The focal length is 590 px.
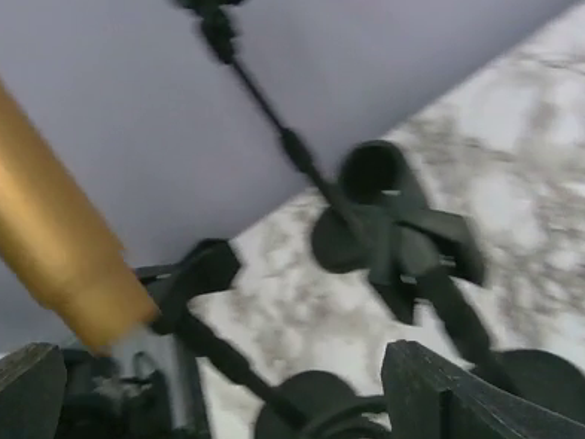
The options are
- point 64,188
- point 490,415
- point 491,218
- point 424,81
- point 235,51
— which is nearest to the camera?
point 490,415

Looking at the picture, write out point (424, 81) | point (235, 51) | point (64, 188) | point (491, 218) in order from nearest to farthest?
point (64, 188) < point (235, 51) < point (491, 218) < point (424, 81)

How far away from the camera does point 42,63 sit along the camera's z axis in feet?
2.066

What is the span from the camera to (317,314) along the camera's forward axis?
0.598 metres

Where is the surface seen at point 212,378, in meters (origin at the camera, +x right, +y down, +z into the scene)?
(-0.087, 0.171, 0.612)

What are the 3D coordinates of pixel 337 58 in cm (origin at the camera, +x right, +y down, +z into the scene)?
(5.1, -18.8, 71.8)

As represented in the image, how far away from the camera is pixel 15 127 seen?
173 millimetres

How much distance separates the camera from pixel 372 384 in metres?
0.509

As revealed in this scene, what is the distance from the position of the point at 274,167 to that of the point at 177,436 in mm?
364

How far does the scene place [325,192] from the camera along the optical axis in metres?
0.586

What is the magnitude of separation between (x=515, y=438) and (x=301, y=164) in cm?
48.7

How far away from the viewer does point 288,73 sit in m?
0.711

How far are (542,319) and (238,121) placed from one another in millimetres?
418

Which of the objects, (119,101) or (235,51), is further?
(119,101)

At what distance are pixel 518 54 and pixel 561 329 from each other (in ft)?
1.221

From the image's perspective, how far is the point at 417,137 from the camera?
704 millimetres

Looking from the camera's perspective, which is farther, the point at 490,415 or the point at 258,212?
the point at 258,212

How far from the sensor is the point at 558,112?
2.014 feet

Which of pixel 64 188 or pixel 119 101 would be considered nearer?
pixel 64 188

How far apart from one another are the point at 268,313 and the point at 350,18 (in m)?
0.348

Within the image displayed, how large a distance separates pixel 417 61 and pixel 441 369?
0.682m

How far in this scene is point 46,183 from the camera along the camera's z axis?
0.561 feet

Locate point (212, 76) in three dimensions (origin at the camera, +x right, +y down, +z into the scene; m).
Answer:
(-0.094, -0.164, 0.689)
